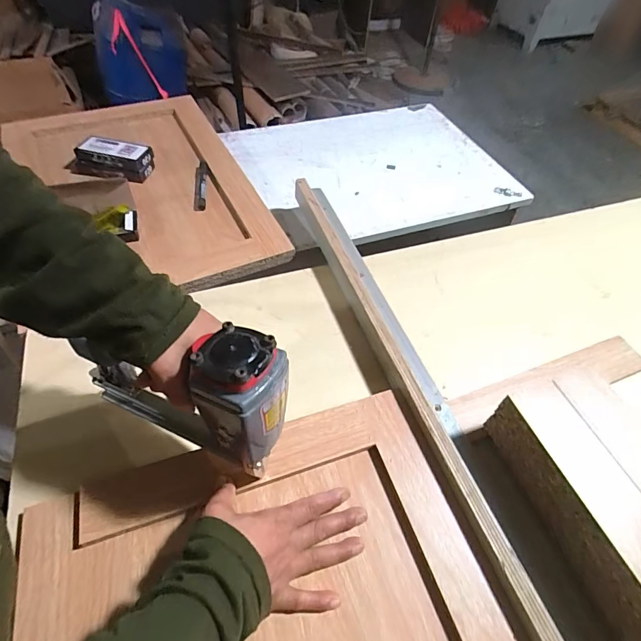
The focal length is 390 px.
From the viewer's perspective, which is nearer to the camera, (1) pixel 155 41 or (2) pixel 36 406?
(2) pixel 36 406

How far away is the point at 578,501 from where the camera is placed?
1.066 ft

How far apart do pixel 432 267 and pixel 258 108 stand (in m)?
1.802

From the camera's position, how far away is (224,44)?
2.184 meters

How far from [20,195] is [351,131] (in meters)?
0.774

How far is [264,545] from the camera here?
32.3 centimetres

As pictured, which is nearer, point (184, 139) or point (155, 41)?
point (184, 139)

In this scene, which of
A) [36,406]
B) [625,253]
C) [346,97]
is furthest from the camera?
[346,97]

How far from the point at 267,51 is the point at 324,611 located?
2567 millimetres

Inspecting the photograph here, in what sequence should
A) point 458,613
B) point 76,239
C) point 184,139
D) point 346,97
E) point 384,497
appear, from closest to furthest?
point 76,239, point 458,613, point 384,497, point 184,139, point 346,97

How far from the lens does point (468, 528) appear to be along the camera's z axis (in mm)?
368

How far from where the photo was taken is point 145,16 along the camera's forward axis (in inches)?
61.04

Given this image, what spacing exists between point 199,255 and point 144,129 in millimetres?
427

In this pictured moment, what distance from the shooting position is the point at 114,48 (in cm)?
163.4

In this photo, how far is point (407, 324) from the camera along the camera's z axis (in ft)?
1.794

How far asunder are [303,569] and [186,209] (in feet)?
1.911

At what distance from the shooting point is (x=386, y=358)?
18.66 inches

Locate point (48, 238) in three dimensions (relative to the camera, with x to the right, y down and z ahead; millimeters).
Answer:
(-182, -55, 261)

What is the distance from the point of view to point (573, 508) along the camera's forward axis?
1.100 ft

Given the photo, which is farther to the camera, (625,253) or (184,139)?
(184,139)

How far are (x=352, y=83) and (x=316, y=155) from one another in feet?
5.856

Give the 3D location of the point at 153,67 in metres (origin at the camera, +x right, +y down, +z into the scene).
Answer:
(-0.708, -1.073, 1.653)

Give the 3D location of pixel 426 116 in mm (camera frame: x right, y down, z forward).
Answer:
(261, -503, 960)
